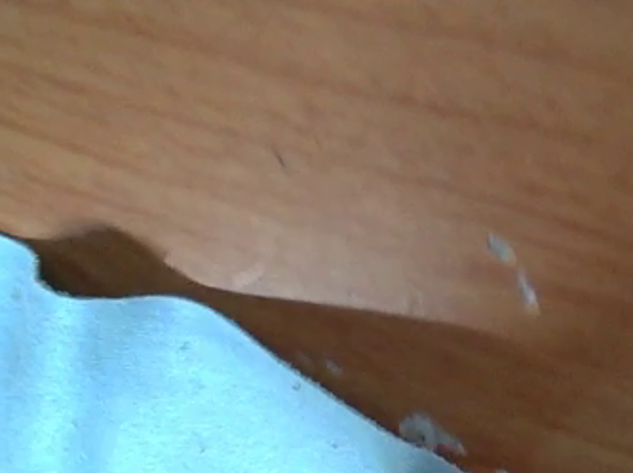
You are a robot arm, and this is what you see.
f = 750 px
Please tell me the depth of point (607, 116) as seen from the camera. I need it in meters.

About 0.076 m from the camera.

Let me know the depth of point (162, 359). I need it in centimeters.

About 10.6 cm.

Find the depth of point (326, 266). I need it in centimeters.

9.4 cm or so.

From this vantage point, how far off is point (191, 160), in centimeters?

Point (191, 160) sits about 9.7 cm away.

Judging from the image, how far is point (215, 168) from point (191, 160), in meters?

It comes to 0.003 m.

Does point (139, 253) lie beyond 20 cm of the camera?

No.

